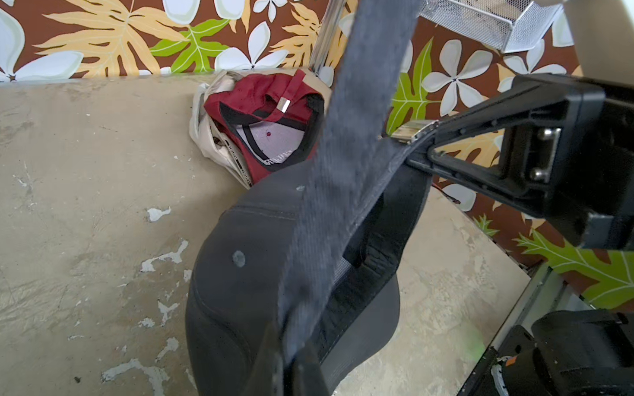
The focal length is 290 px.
Checking: how far is the point at (309,333) from my camera right now?
7.7 centimetres
When you look at this picture and think about how far things are from the camera, which would you say is nearer, the point at (106,77) or the point at (546,95)?
the point at (546,95)
From the viewpoint of this shot, is the point at (566,126) under 35 centimetres away? (Y/N)
Y
does the point at (479,264) sit further than 40 centimetres away from the lens
(Y/N)
Y
How far is the point at (160,223) from where the picture was taken?
37.8 centimetres
depth from camera for the point at (208,188)
44.3 centimetres
What's the as-the-crow-flies distance from the point at (479,264) to the point at (160,223)?
54.1 centimetres
